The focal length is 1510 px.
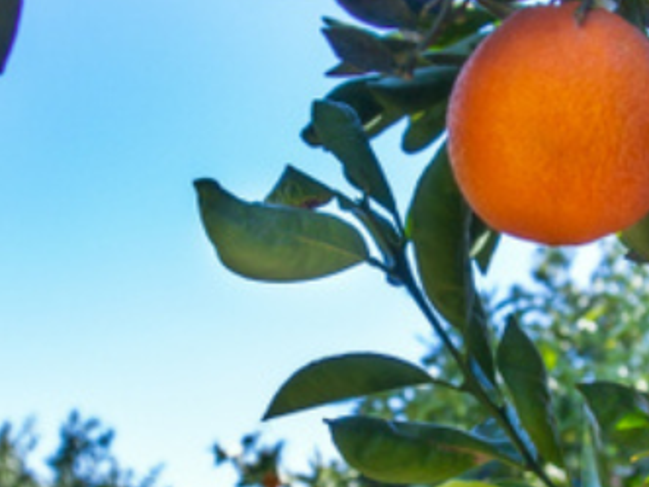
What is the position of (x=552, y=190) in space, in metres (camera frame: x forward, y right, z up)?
(0.79, 0.12, 0.03)

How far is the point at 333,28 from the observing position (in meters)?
0.94

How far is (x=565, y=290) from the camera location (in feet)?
15.4

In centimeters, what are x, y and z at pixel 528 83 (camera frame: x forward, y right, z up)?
(78, 11, 8)

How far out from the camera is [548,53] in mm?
791

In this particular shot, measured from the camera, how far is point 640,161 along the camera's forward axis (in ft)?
2.62

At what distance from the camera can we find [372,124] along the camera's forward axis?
985mm

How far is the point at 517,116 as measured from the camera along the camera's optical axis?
0.78m

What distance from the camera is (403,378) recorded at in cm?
89

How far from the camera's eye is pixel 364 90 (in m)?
0.97

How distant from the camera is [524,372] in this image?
90 cm

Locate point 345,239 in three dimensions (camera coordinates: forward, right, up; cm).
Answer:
(88, 1, 0)
